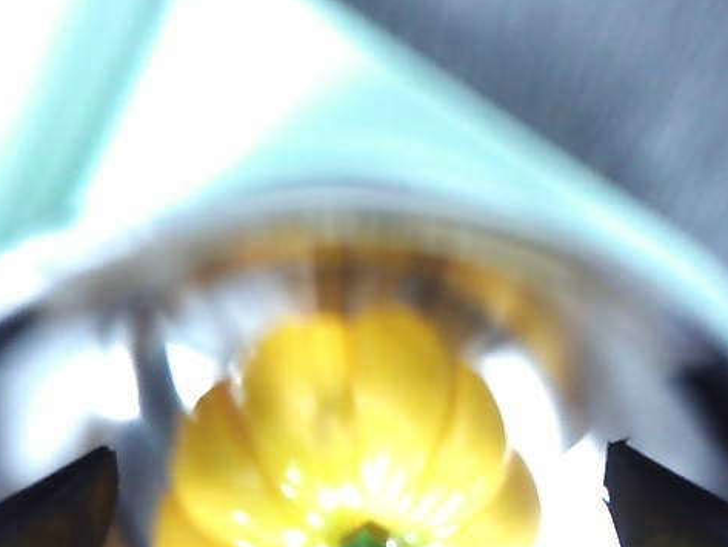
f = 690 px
(1) depth from camera for the yellow pumpkin at pixel [353, 509]
(in centimeters) Digits only.
Solution: 13.0
(2) depth from camera for point [390, 88]
(in centimeters) Digits only.
Solution: 21.5
(3) depth from camera for point [217, 51]
(in centimeters) Digits only.
Solution: 21.0
(4) depth from camera for point [271, 344]
(in centimeters) Digits only.
Solution: 14.4
(5) depth from camera for point [197, 51]
(in centimeters) Digits only.
Solution: 21.0
